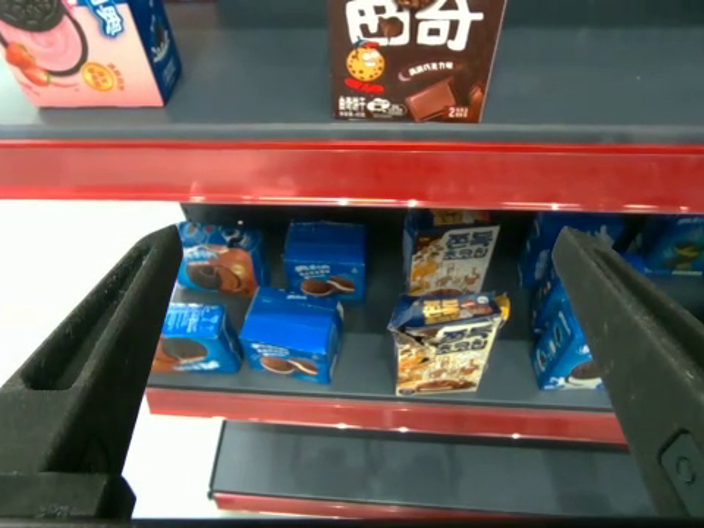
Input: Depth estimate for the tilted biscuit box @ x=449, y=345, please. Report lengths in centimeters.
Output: Roughly 51.1 centimeters.
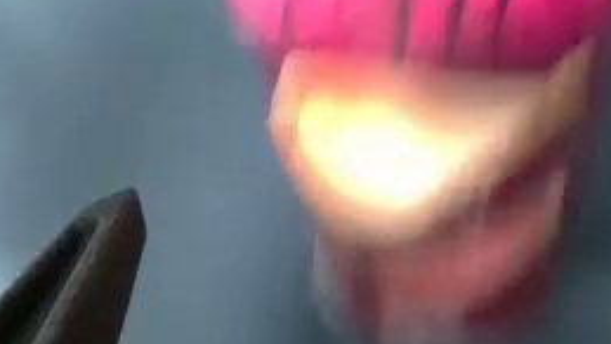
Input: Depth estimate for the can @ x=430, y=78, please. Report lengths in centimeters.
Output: Roughly 13.1 centimeters.
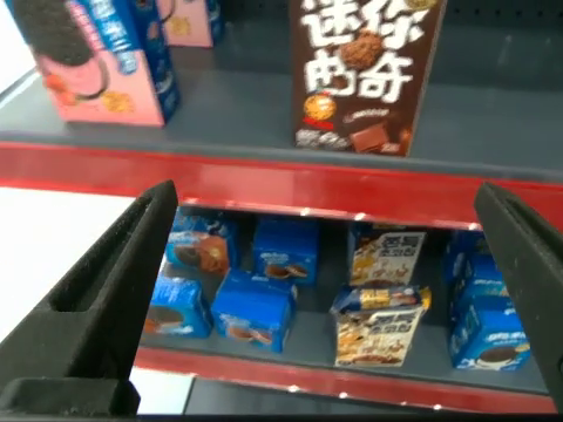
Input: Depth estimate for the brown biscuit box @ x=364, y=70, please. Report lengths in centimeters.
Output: Roughly 24.7 centimeters.
